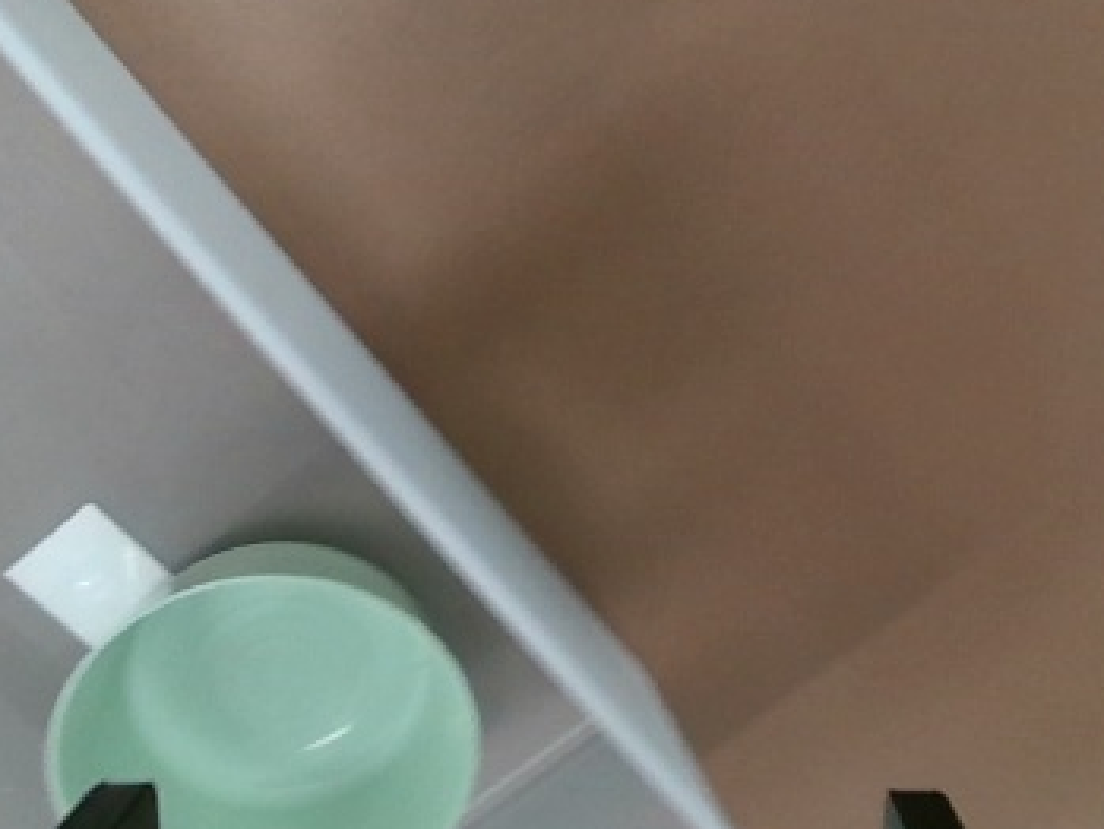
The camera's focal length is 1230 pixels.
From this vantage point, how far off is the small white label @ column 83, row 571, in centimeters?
The depth is 37.6 cm.

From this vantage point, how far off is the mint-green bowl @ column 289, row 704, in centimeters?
The depth is 40.2 cm.

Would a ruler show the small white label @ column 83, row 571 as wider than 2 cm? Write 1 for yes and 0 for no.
1

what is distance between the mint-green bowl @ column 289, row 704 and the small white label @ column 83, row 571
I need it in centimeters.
That's roughly 7.9 cm.

